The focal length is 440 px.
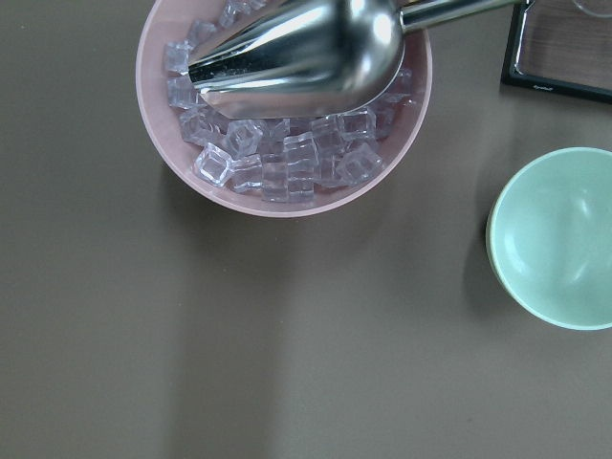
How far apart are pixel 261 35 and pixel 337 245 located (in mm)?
180

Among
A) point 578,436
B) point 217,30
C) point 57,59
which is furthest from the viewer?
point 57,59

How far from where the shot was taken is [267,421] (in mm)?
381

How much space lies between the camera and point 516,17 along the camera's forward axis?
386 mm

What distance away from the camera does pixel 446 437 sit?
0.38 metres

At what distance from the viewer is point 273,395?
1.252 ft

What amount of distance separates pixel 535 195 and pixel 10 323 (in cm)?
47.0

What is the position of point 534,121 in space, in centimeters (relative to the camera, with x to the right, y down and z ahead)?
(19.9, -9.3, 38.8)

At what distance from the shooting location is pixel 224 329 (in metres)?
0.39

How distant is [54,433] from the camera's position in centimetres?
38.5

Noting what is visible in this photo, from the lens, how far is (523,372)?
0.38 meters

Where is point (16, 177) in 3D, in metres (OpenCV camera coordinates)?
(-0.262, -0.046, 0.398)

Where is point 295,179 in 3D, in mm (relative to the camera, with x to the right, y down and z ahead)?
(-9, -37, 339)

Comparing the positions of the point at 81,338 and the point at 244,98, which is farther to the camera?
the point at 81,338

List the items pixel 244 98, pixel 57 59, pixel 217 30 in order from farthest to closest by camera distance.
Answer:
pixel 57 59 > pixel 217 30 > pixel 244 98

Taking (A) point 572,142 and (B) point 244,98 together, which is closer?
(B) point 244,98

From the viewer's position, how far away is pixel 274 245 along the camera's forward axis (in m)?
0.39

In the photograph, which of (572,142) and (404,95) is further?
(572,142)

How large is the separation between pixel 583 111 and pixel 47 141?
0.48 meters

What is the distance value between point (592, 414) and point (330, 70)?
356mm

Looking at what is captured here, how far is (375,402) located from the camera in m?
0.38

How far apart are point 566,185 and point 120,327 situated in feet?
1.31

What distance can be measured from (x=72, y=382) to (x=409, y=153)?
0.36m
